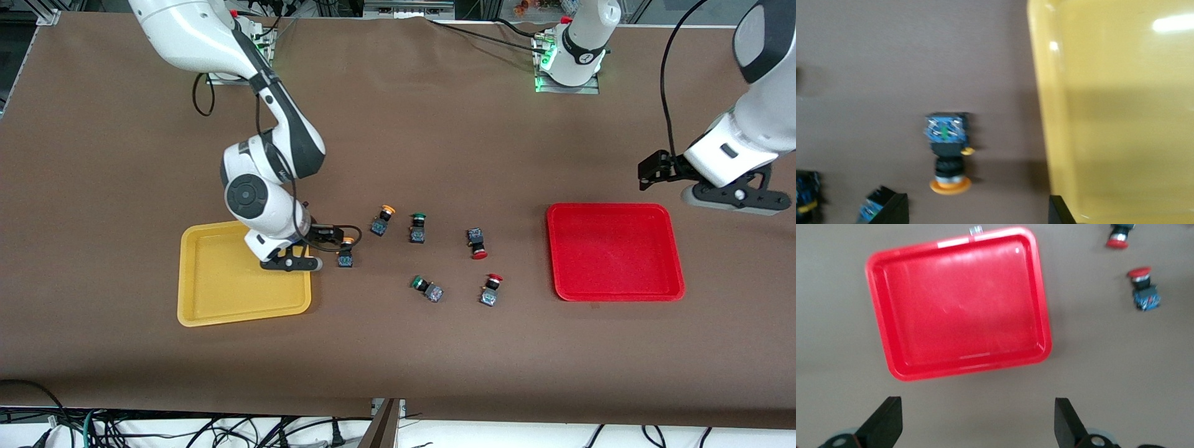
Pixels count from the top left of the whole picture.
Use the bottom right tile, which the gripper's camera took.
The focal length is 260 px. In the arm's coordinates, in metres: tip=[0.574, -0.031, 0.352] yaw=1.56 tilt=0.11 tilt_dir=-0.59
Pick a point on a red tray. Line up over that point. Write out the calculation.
Red tray: at (960, 302)
Where the gripper would land: (1000, 304)
Gap right in the image ≈ -0.080 m
Gap up in the image ≈ 0.005 m
Image right, in the arm's axes = (cos(yaw), sin(yaw)) = (cos(1.56), sin(1.56)) = (0.011, 1.000)
Image up, in the arm's axes = (-sin(yaw), cos(yaw)) = (-1.000, 0.011)
Move = gap right · image right + gap up · image up = -0.080 · (0.011, 1.000) + 0.005 · (-1.000, 0.011) = (-0.006, -0.080) m
Target = tip + move = (0.574, -0.031) + (-0.006, -0.080) = (0.568, -0.111) m
Length of the move = √((-0.006)² + (-0.080)²) = 0.080 m
Lined up before the move (within 0.02 m)? 0.080 ≥ 0.02, so no
